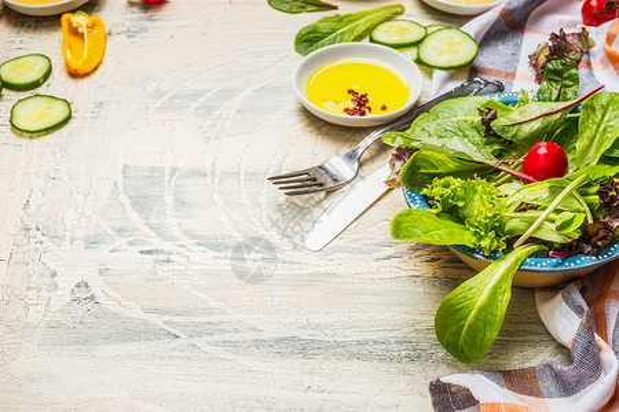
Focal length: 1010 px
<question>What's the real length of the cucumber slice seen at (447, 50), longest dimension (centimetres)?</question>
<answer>4.4 cm end to end.</answer>
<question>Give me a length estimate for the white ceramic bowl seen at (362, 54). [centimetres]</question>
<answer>close to 9.7 cm</answer>
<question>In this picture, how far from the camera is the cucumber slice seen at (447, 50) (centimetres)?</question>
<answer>I'd say 77.4 cm.</answer>
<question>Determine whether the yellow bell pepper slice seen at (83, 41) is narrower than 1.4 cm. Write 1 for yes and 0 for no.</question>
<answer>0</answer>
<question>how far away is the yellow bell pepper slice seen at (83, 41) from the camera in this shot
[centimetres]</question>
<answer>80.9 cm, roughly.</answer>
